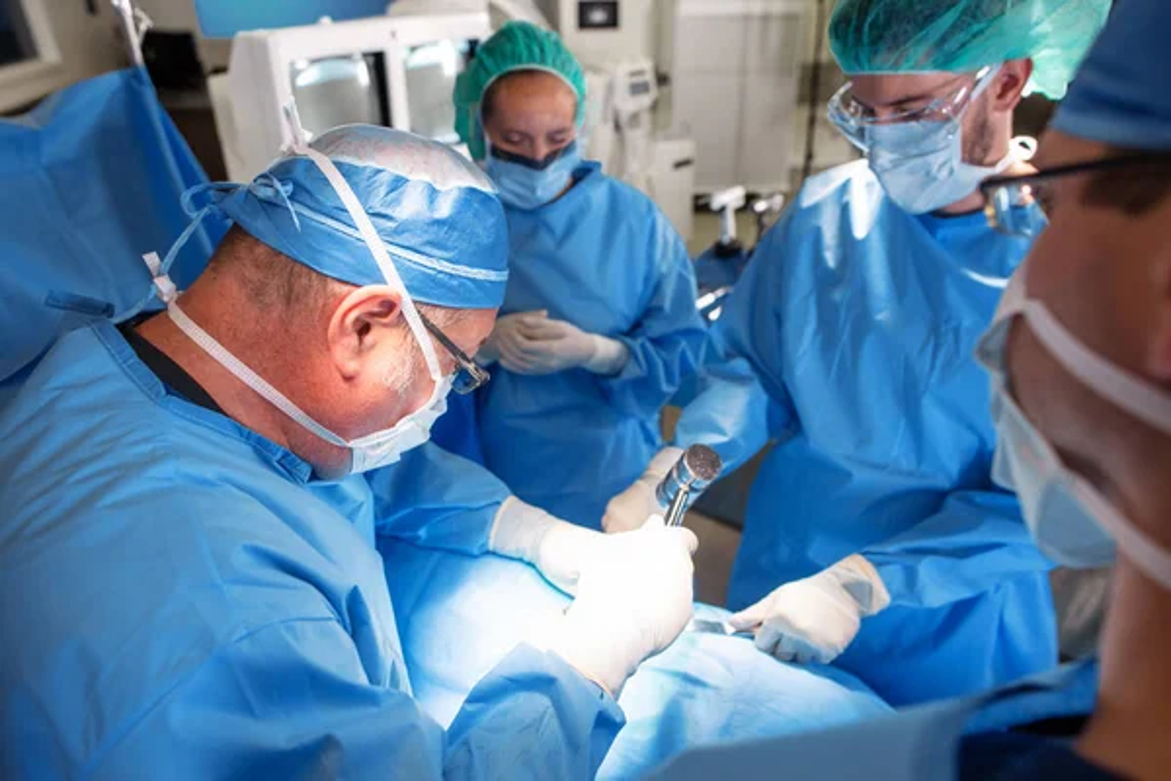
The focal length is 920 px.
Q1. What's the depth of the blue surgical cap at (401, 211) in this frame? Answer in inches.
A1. About 27.7 in.

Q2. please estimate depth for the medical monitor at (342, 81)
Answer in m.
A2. Maybe 1.277 m.

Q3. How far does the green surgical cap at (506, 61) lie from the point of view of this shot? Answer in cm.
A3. Close to 117.4 cm.

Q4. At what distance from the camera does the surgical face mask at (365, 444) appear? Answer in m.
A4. It's 0.756 m away.

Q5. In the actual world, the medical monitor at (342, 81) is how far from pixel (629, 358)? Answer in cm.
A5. Somewhere around 55.9 cm.

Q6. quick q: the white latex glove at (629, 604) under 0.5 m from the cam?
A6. no

